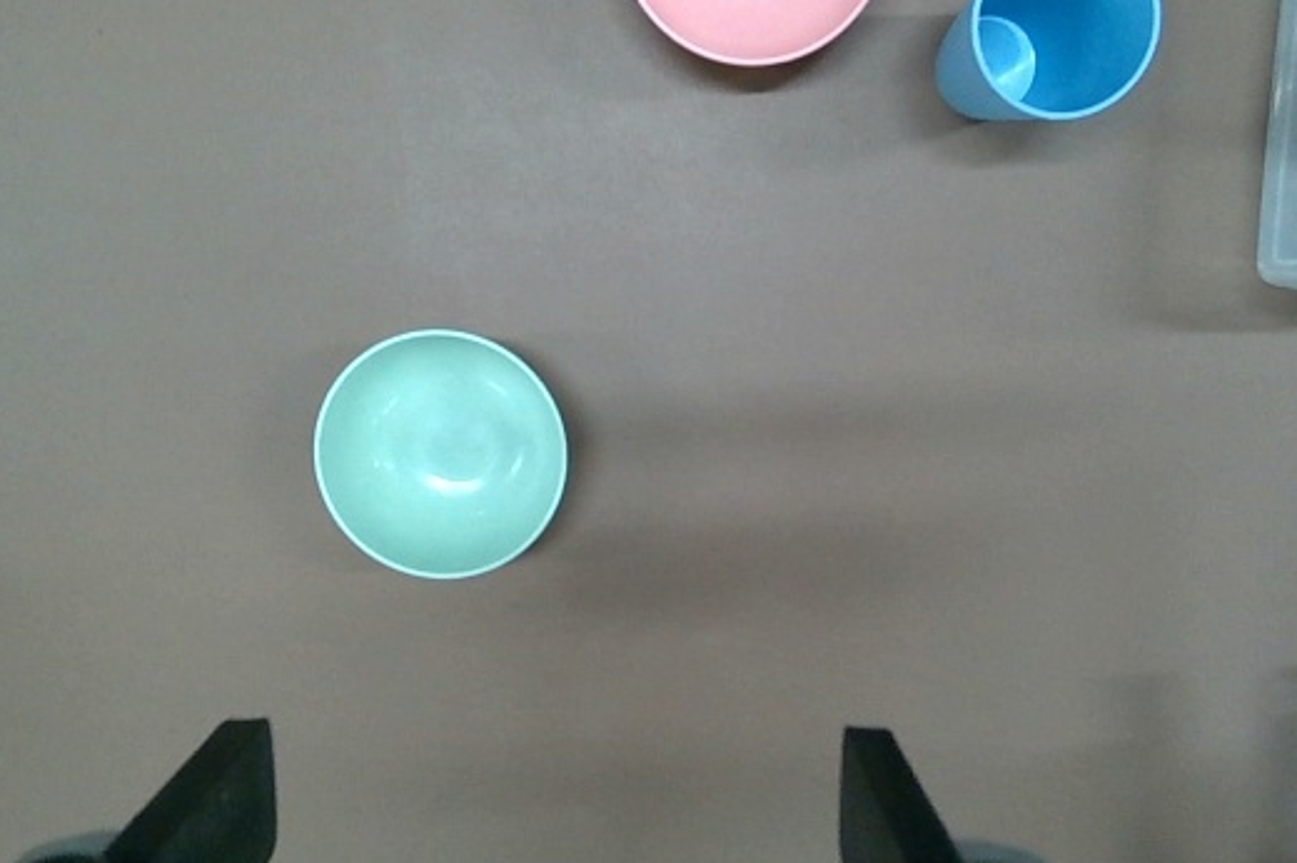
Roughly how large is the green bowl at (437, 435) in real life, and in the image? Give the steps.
Actual size: about 13.8 cm
Edge pixels: (315, 453), (564, 453)
Size in pixels = 564 - 315 = 249 px
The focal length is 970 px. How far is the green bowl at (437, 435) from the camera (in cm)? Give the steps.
Distance from the camera = focal length * actual size / size in pixels = 970 * 13.8 / 249 = 53.8 cm
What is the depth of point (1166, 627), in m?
0.575
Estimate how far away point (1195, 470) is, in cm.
56.2
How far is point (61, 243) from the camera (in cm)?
55.6
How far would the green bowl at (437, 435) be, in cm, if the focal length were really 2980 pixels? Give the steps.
Distance from the camera = focal length * actual size / size in pixels = 2980 * 13.8 / 249 = 165.2 cm
